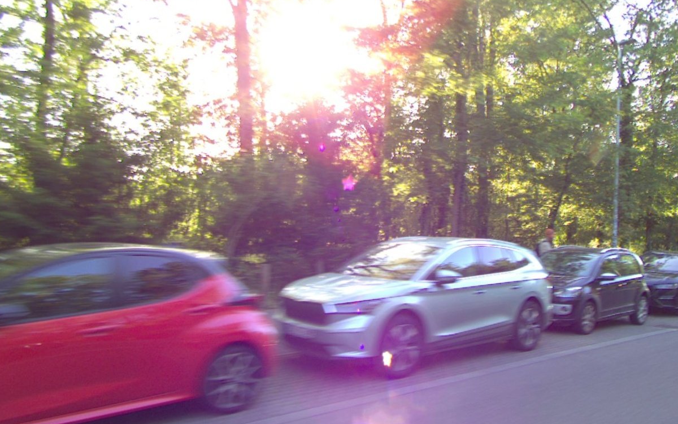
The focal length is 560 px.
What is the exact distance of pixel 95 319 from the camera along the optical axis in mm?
4306

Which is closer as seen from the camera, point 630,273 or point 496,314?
point 496,314

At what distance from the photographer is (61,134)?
10564 millimetres

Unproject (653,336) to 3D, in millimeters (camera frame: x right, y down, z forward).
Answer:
(5451, 2069, 9573)

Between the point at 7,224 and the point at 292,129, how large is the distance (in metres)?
6.58

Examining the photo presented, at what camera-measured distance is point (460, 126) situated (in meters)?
16.8

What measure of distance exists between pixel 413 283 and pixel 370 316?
0.77 meters

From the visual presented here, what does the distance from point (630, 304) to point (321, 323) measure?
24.3ft

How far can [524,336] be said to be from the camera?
839 centimetres

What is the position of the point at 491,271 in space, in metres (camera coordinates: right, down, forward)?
(2.10, 0.78, 7.68)

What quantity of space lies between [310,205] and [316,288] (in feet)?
25.2

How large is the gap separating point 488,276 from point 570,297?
9.77 feet

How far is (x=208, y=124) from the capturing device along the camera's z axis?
26.6 meters

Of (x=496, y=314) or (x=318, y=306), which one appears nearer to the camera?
(x=318, y=306)

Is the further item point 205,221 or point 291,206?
point 205,221

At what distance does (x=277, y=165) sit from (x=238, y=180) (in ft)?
3.03

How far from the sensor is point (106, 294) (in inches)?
172

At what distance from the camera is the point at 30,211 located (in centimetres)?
928

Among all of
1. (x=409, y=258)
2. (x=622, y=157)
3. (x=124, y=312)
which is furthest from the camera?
(x=622, y=157)

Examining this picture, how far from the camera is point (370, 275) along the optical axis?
688cm

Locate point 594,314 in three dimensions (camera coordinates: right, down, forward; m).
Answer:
(4.62, 1.77, 10.02)

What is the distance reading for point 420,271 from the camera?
687 cm

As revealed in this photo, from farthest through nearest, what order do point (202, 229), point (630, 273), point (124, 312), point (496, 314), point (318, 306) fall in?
point (202, 229)
point (630, 273)
point (496, 314)
point (318, 306)
point (124, 312)
